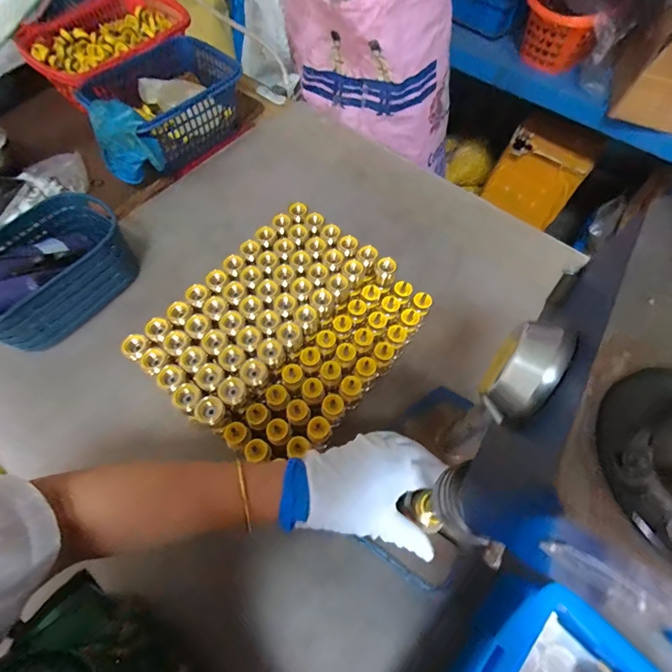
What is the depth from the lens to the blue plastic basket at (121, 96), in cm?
66.6
